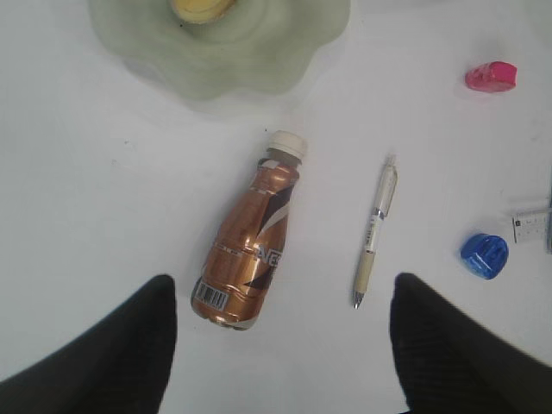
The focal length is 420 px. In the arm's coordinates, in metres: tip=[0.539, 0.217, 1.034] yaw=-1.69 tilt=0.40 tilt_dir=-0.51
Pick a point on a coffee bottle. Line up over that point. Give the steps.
Coffee bottle: pixel (248, 237)
Going straight down, the gripper lands at: (236, 233)
Offset right in the image ≈ 0.009 m
Offset up in the image ≈ -0.003 m
Image right, in the arm's axes = (cos(yaw), sin(yaw)) = (cos(-1.69), sin(-1.69)) = (-0.119, -0.993)
Image up, in the arm's axes = (-sin(yaw), cos(yaw)) = (0.993, -0.119)
Move = offset right · image right + offset up · image up = 0.009 · (-0.119, -0.993) + (-0.003) · (0.993, -0.119) = (-0.004, -0.009) m
New position = tip + move = (0.539, 0.217) + (-0.004, -0.009) = (0.535, 0.208) m
Distance to move = √((-0.004)² + (-0.009)²) = 0.010 m
Already lined up (within 0.02 m)? 0.010 < 0.02, so yes
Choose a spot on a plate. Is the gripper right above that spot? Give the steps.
Plate: pixel (259, 60)
Going straight down, the gripper lands at: (236, 233)
Offset right in the image ≈ 0.022 m
Offset up in the image ≈ 0.152 m
Image right, in the arm's axes = (cos(yaw), sin(yaw)) = (cos(-1.69), sin(-1.69)) = (-0.119, -0.993)
Image up, in the arm's axes = (-sin(yaw), cos(yaw)) = (0.993, -0.119)
Move = offset right · image right + offset up · image up = 0.022 · (-0.119, -0.993) + 0.152 · (0.993, -0.119) = (0.148, -0.040) m
New position = tip + move = (0.539, 0.217) + (0.148, -0.040) = (0.687, 0.177) m
Distance to move = √(0.148² + (-0.040)²) = 0.153 m
Lined up (within 0.02 m)? 0.153 ≥ 0.02, so no
